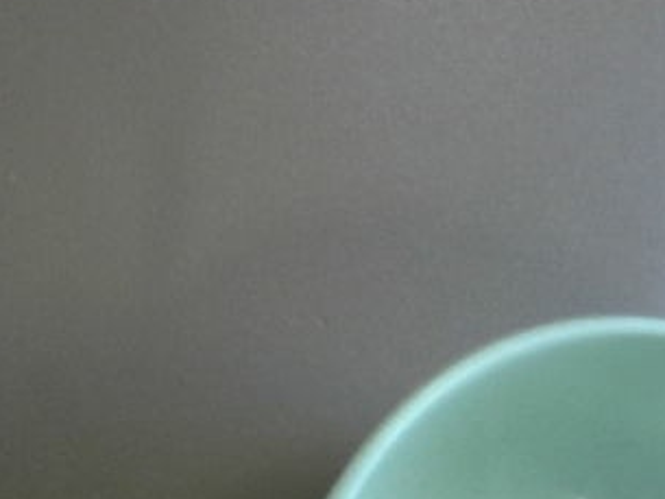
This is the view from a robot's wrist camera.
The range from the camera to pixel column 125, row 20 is 21 centimetres.
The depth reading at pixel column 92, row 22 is 20 centimetres.
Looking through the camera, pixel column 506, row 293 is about 22 centimetres away.
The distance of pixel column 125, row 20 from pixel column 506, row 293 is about 10 centimetres.
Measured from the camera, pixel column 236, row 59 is 21 centimetres away.
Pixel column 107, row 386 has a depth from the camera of 19 centimetres.
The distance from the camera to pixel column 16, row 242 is 19 centimetres.
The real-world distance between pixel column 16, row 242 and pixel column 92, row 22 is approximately 5 centimetres.
